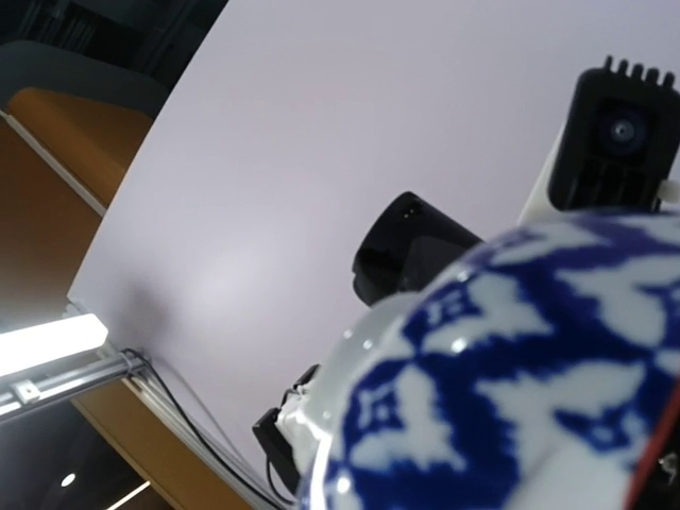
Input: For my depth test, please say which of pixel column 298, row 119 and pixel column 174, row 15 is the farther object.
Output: Pixel column 174, row 15
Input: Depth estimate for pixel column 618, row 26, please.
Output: ~572 mm
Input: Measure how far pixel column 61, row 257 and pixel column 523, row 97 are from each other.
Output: ~1062 mm
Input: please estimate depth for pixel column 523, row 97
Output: ~623 mm
